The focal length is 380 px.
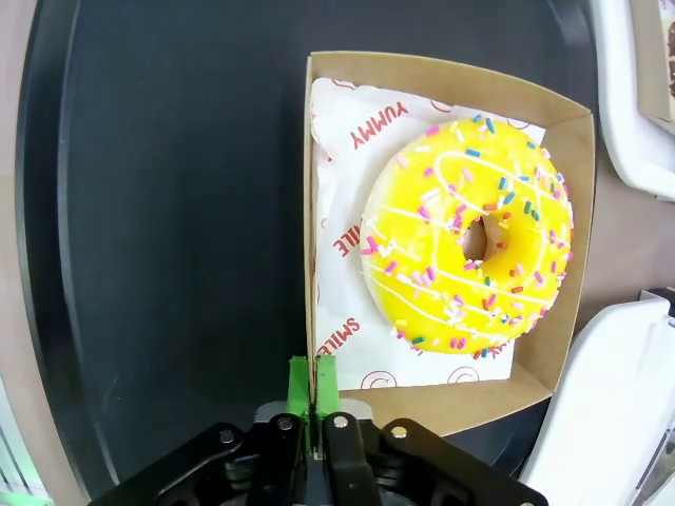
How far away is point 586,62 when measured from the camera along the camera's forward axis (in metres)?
0.169

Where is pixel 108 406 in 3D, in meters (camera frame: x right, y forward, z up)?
(-0.105, 0.143, -0.067)

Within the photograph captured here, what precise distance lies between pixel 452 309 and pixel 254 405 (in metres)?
0.098

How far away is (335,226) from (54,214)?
0.113 m

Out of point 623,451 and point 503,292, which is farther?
point 623,451

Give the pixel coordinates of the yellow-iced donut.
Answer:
(466, 252)

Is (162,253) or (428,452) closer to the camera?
(428,452)

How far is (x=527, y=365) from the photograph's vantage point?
17.2 cm

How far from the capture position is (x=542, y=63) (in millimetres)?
164

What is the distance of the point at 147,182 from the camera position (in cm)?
13.0

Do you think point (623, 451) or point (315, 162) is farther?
point (623, 451)

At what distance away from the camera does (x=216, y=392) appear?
155 mm

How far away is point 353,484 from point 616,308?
0.203m

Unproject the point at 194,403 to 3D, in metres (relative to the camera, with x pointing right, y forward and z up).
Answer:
(-0.064, 0.154, -0.064)

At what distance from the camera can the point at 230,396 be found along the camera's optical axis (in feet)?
0.517

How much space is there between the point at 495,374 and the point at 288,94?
0.515 ft

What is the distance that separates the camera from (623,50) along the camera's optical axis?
17.5 cm

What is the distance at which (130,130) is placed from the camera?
0.407 feet
